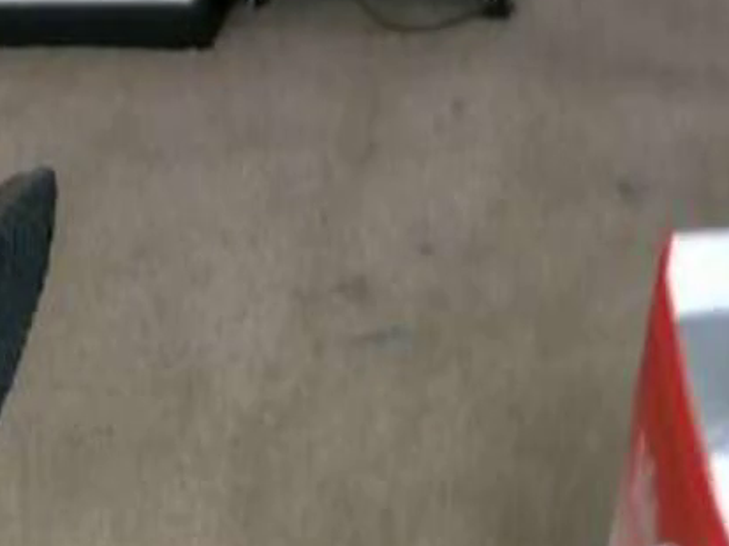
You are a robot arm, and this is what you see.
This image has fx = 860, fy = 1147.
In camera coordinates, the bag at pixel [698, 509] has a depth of 27 cm.
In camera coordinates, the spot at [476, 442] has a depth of 67 cm.
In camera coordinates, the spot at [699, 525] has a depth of 27 cm.
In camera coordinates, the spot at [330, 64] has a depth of 101 cm.
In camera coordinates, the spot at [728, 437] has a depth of 38 cm.
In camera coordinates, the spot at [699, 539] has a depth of 27 cm.
